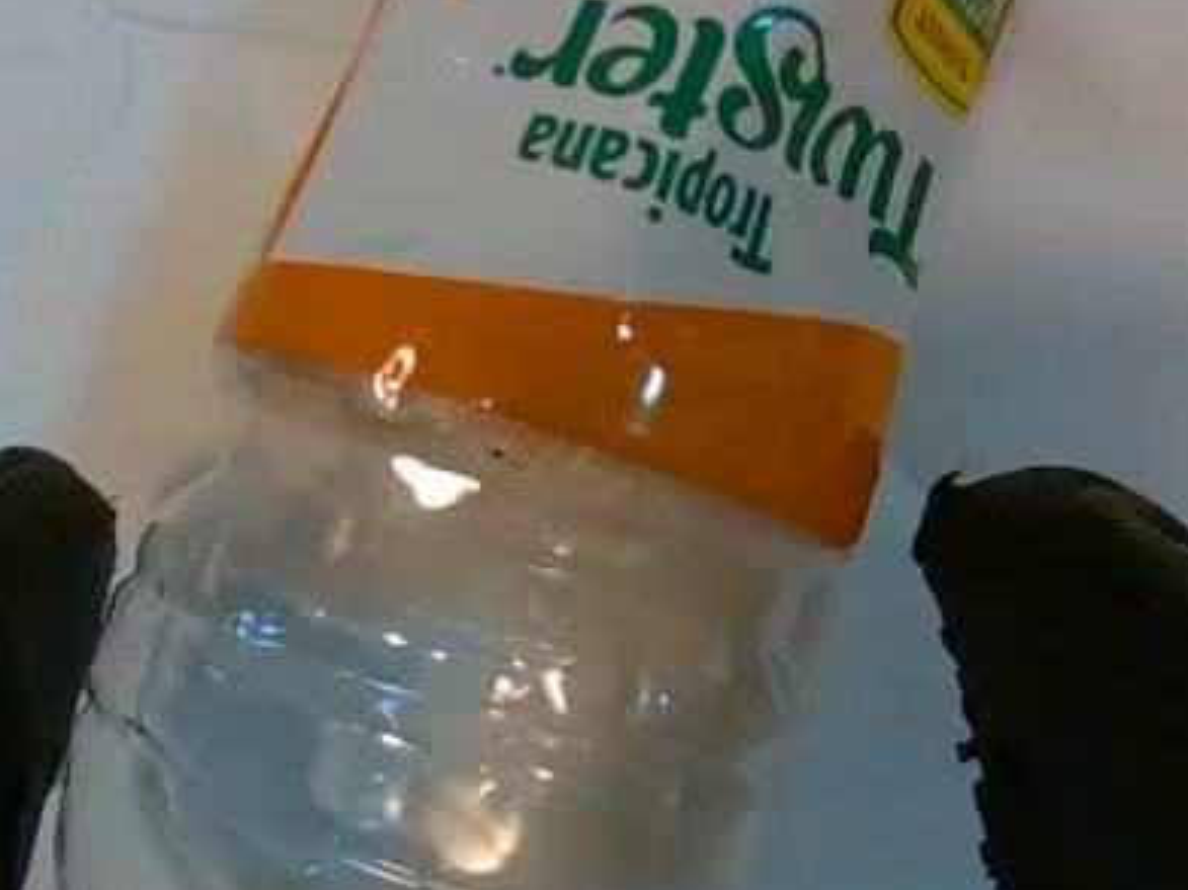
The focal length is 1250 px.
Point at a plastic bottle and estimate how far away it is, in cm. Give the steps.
Location: (420, 809)
Edge pixels: (237, 304), (871, 486)
Size in pixels = √((871 - 237)² + (486 - 304)²) = 660 px
Physical size ≈ 5.0 cm
Depth = focal length · physical size / size in pixels = 1250 · 5.0 / 660 = 9.5 cm
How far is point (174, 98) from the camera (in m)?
0.136
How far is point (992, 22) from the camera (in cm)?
9.8
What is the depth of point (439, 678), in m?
0.092
